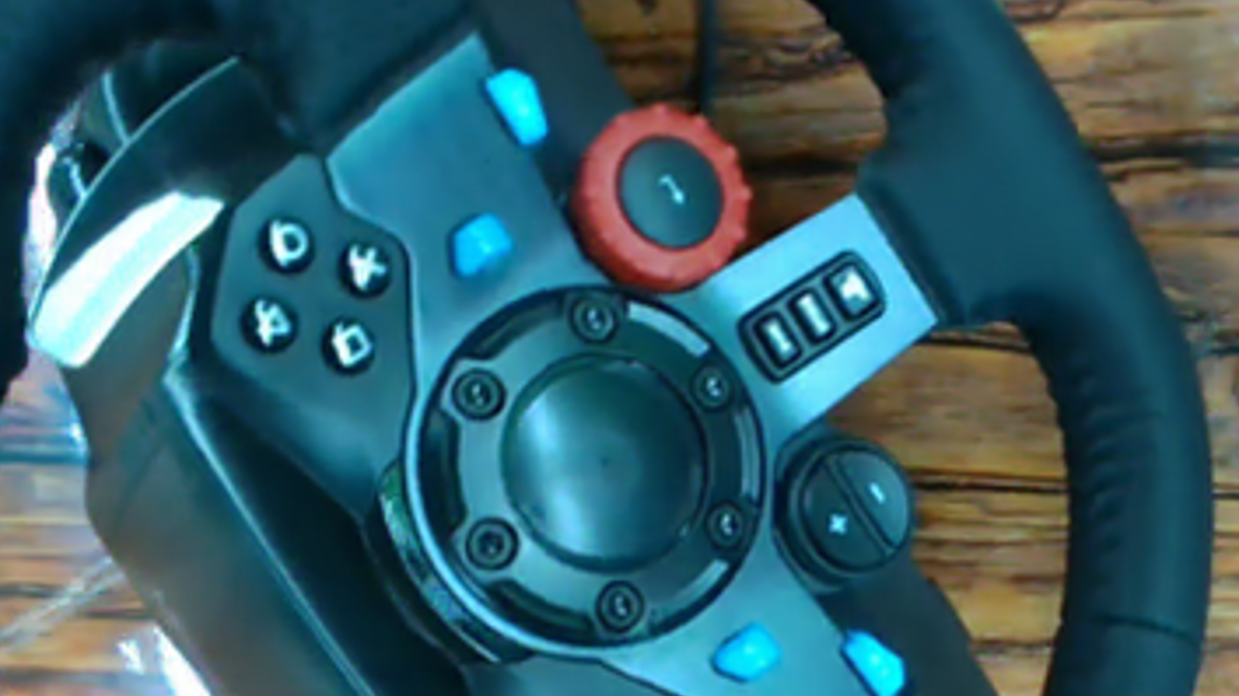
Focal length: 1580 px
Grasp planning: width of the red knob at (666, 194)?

0.034 m

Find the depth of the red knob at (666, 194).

0.309 m

